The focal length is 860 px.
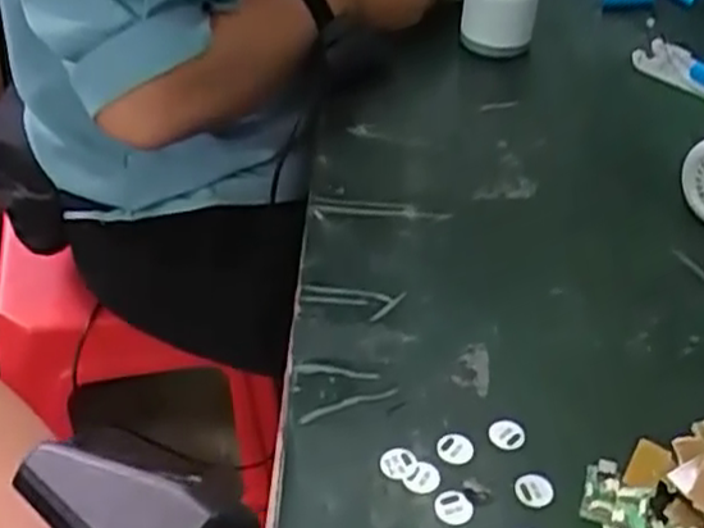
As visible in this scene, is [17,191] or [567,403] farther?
[17,191]

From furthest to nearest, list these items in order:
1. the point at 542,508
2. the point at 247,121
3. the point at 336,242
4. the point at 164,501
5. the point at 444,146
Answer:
the point at 247,121 → the point at 444,146 → the point at 336,242 → the point at 542,508 → the point at 164,501

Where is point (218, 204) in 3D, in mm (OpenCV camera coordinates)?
(-121, -53, 793)

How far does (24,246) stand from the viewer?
85.7 cm

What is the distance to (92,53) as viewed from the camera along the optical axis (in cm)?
59.1

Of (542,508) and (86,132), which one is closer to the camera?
(542,508)

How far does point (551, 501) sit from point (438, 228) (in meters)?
0.215

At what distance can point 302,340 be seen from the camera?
46.0 cm

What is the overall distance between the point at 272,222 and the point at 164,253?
117 mm

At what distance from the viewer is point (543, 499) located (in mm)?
390

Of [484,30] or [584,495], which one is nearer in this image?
[584,495]

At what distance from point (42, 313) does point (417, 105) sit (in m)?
0.430

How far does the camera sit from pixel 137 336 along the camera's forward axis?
0.889 m

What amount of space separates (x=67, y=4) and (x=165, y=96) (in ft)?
0.305

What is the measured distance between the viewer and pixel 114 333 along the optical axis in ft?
3.005

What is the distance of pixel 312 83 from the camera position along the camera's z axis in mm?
773

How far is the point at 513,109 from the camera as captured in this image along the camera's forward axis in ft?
2.347

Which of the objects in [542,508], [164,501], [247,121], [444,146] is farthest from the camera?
[247,121]

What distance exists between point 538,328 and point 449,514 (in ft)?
0.476

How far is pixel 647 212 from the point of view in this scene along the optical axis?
59.4cm

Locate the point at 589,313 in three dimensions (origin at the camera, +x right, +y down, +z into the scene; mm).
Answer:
(140, 29, 500)

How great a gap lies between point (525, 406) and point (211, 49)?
35.2cm

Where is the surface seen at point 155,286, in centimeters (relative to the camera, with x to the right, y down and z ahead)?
(-19.8, 2.3, 88.2)
